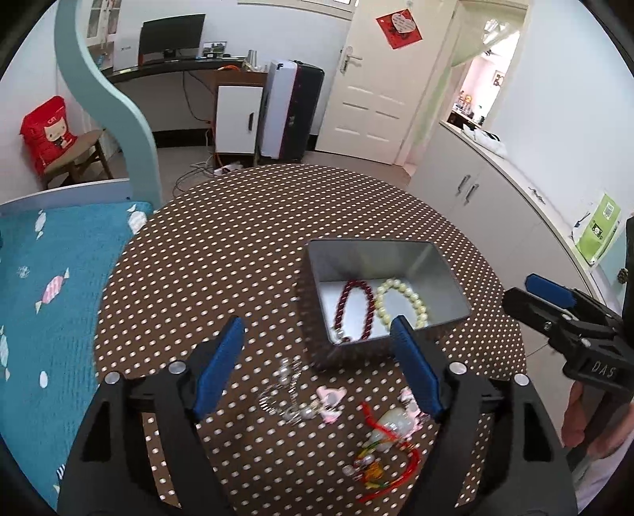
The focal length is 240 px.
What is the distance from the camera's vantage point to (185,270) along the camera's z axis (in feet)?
0.744

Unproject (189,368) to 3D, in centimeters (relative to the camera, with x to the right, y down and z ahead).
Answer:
(-4.4, 3.9, 6.9)

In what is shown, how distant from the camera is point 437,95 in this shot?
170.6 centimetres

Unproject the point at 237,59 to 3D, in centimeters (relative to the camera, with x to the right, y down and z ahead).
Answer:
(-47.6, -117.3, 104.3)

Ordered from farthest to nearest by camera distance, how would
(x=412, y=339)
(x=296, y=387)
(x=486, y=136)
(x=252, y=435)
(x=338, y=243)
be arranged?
(x=486, y=136) → (x=338, y=243) → (x=296, y=387) → (x=252, y=435) → (x=412, y=339)

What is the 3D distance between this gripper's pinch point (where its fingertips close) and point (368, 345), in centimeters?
5.6

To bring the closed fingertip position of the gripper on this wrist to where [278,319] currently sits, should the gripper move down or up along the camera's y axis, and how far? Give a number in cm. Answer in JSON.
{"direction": "down", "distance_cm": 2.4}

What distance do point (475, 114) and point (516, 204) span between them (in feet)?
15.704

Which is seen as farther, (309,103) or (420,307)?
(309,103)

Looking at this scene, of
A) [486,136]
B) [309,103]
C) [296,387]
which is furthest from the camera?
[309,103]

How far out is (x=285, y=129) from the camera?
59.70 inches

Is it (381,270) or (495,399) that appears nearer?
(495,399)

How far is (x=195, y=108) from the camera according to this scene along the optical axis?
1572mm

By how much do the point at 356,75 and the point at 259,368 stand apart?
209.6cm

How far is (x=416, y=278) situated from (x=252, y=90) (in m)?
1.383

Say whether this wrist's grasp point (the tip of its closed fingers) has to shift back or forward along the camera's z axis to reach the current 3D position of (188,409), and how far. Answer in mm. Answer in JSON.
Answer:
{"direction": "back", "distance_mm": 77}

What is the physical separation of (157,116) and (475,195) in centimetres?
236.5

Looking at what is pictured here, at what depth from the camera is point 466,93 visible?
3546mm

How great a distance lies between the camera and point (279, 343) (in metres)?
0.204

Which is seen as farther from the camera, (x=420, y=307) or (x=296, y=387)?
(x=420, y=307)

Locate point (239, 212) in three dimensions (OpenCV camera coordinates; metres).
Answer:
(-0.101, -0.056, 0.302)

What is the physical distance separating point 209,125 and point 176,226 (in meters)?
1.969

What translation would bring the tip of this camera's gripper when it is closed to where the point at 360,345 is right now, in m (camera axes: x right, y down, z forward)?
(0.030, 0.027, 0.027)

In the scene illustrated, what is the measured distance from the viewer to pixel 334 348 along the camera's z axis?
0.149 meters

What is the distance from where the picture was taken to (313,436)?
0.505 feet

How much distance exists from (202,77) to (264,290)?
2.039m

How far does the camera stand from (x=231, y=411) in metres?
0.153
